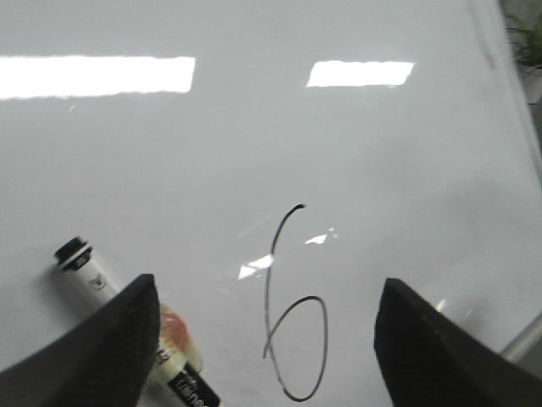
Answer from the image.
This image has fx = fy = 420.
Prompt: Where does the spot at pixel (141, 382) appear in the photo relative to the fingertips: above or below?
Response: below

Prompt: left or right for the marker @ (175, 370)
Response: left

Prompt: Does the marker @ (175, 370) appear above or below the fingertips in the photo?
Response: below

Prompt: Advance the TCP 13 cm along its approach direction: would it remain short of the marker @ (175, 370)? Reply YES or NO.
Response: NO

